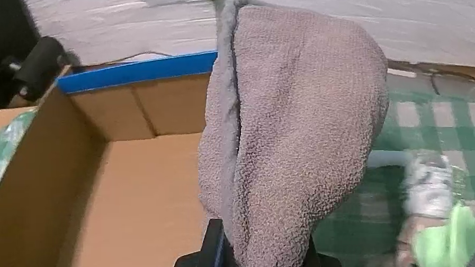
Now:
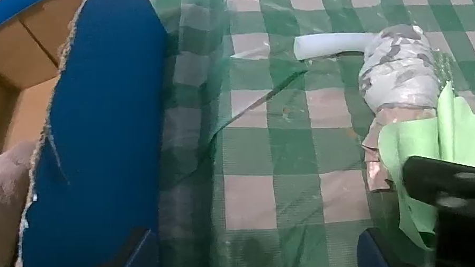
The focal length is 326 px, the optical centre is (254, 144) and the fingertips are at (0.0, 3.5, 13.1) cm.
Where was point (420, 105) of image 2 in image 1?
[438, 217]
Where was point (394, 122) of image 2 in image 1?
[421, 227]
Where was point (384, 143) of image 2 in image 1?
[415, 245]
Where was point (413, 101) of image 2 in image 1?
[434, 214]
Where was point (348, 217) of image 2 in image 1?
out of view
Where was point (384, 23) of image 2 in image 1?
[420, 141]
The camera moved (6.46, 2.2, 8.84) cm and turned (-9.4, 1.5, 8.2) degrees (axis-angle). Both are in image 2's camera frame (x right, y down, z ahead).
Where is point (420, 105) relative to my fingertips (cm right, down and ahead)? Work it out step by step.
In image 1: (438, 217)
Lens distortion: too large to triangulate
Estimated depth ≈ 17.4 cm
Right of the camera ≈ 9.8 cm
Down from the camera ≈ -2.3 cm
Offset = (right, down, depth) − fingertips = (9.8, -2.3, 17.4) − (0.0, 3.5, 13.1) = (9.8, -5.8, 4.3) cm
Between the fingers? no
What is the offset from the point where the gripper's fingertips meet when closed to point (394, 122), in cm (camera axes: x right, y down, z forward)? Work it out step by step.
In image 1: (421, 227)
Lens distortion: too large to triangulate
Estimated depth ≈ 17.1 cm
Right of the camera ≈ 7.9 cm
Down from the camera ≈ -1.2 cm
Offset = (right, down, depth) − fingertips = (7.9, -1.2, 17.1) − (0.0, 3.5, 13.1) = (7.9, -4.7, 4.0) cm
Between the fingers? no
